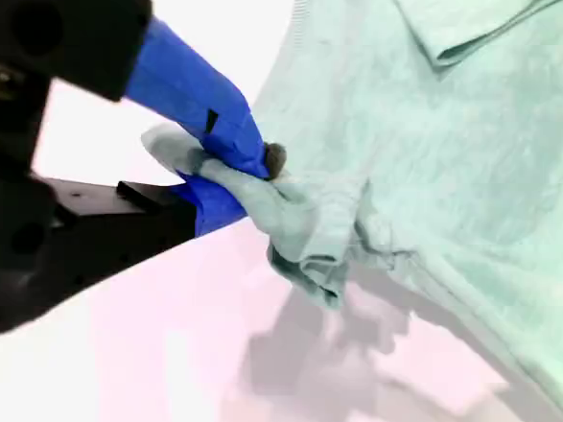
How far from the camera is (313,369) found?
0.14 m

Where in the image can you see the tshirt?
(298, 223)

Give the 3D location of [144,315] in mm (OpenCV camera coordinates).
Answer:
(-72, 55, 196)

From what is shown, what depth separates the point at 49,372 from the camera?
0.25m

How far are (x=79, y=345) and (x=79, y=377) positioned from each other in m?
0.02

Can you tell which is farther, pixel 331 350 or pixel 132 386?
pixel 132 386

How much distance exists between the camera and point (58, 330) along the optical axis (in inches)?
9.76

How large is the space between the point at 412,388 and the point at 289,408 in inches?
1.98

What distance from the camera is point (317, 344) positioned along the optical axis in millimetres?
135

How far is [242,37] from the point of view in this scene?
0.540 feet

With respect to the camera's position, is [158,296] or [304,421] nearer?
[304,421]

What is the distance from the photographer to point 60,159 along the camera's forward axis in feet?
0.86

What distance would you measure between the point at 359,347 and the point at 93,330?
173 mm

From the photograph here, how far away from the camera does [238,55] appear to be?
165 millimetres

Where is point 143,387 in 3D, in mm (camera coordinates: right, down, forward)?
(-73, 93, 196)

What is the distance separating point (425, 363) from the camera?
0.369 feet
